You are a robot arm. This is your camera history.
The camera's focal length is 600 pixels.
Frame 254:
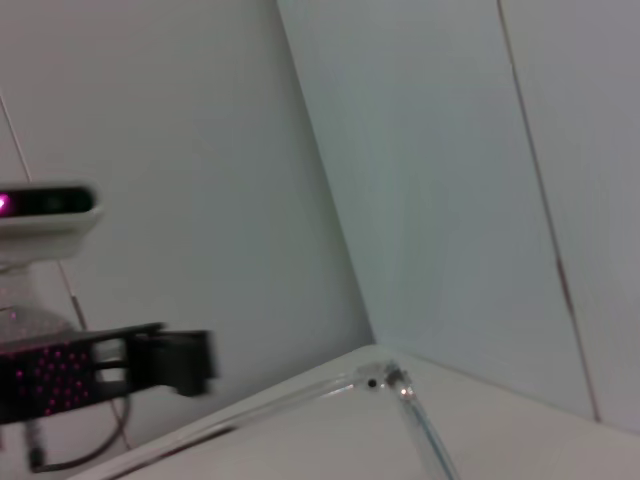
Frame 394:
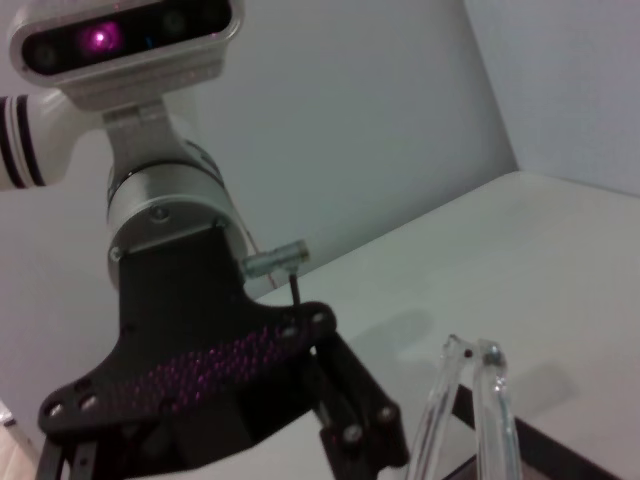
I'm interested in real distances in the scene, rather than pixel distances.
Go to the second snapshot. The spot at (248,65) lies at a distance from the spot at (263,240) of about 0.195 m.
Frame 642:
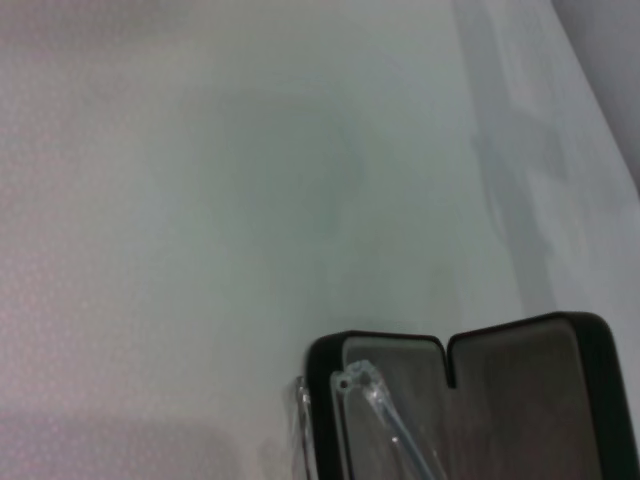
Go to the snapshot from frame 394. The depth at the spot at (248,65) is 0.636 m.
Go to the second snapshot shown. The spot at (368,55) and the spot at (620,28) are 0.259 m apart.
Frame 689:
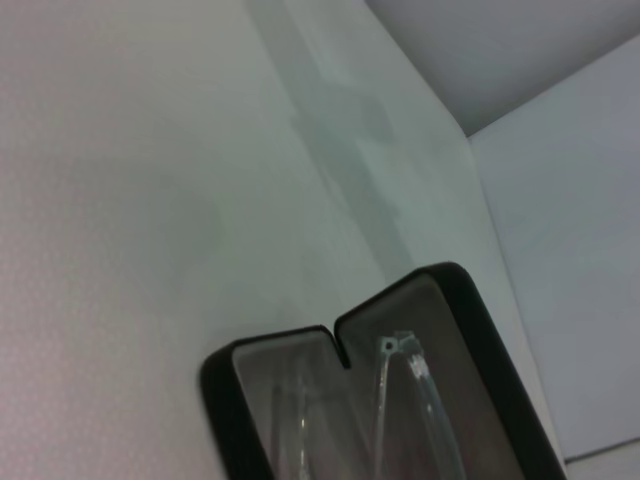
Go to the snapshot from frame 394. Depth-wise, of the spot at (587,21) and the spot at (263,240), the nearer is the spot at (587,21).
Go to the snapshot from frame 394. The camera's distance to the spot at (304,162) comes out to 0.685 m.
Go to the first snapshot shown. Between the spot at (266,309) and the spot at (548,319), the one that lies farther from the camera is the spot at (266,309).
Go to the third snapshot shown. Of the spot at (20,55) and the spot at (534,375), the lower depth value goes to the spot at (20,55).
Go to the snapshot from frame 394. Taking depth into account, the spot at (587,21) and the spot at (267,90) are 0.314 m apart.
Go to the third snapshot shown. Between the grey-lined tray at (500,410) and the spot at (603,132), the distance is 0.443 m.
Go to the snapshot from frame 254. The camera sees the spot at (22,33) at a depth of 0.615 m.
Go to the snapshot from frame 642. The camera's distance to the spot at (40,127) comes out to 0.132 m.
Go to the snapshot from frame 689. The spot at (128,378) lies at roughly 0.161 m from the camera.
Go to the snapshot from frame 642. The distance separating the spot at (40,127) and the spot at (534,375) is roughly 0.155 m.
